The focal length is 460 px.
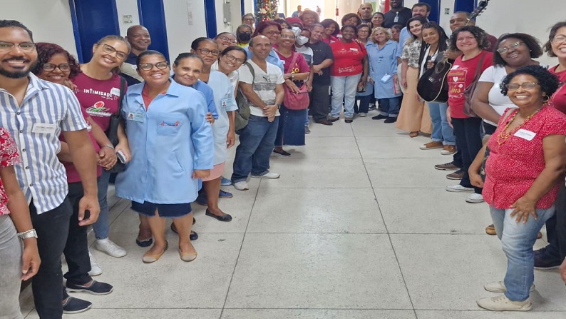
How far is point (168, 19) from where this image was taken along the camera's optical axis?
20.2ft

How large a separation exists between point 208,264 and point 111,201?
5.21 ft

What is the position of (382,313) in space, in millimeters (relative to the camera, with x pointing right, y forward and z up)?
(562, 2574, -865)

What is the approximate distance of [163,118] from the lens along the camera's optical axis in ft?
9.31

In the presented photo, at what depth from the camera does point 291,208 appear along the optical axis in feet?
13.0

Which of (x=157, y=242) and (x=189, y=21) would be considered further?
(x=189, y=21)

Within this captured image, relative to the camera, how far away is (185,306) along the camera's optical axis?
2700 mm

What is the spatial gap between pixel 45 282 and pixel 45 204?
1.58 ft

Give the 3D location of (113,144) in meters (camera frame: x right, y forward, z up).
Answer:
(-1.10, 3.01, 0.10)

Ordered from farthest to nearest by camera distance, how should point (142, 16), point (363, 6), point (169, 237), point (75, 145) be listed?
1. point (363, 6)
2. point (142, 16)
3. point (169, 237)
4. point (75, 145)

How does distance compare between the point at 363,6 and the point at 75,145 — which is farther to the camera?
the point at 363,6

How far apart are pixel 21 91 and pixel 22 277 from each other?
792 millimetres

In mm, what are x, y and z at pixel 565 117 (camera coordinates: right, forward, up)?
(1376, 2175, 205)

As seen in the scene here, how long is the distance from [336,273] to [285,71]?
8.49 feet

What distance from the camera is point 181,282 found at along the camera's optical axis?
295 cm

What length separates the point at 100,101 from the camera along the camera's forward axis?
2.85 meters

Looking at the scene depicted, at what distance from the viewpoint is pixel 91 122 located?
2756 millimetres

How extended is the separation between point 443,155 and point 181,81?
10.9ft

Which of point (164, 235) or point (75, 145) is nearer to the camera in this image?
point (75, 145)

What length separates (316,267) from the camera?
10.0ft

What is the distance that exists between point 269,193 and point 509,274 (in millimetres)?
2284

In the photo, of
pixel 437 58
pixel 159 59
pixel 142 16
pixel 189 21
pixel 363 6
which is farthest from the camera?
pixel 363 6

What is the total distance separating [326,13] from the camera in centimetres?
3581
